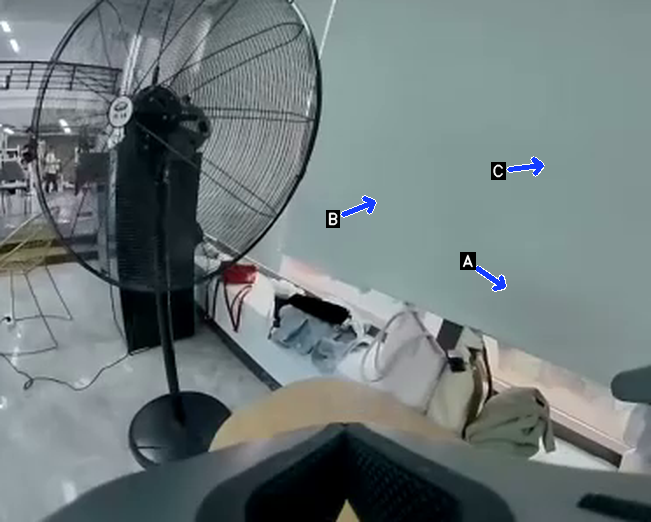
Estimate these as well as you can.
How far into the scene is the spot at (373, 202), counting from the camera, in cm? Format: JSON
{"answer_cm": 94.4}

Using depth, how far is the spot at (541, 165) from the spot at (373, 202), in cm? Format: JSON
{"answer_cm": 55.1}

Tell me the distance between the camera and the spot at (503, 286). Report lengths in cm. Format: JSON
{"answer_cm": 68.0}

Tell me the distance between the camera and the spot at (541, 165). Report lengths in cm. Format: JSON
{"answer_cm": 58.7}

